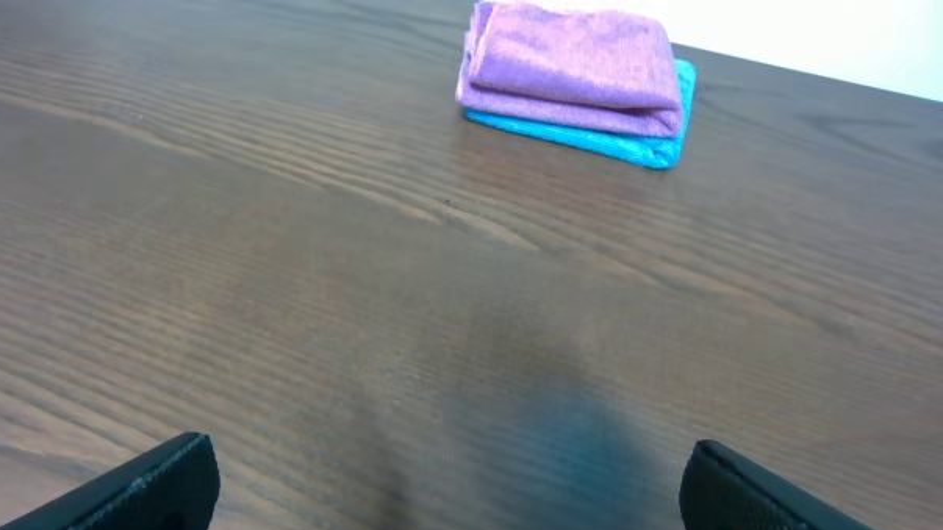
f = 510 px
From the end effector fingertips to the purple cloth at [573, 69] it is 30.9 cm.
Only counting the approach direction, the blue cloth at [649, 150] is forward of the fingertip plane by 28.7 cm.
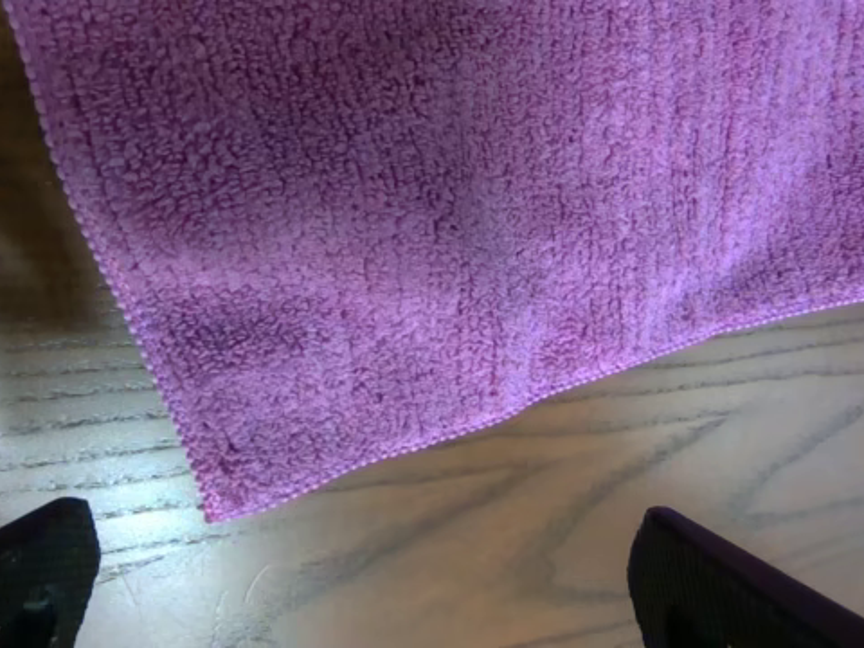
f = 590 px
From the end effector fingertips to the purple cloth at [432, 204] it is 7.7 cm.
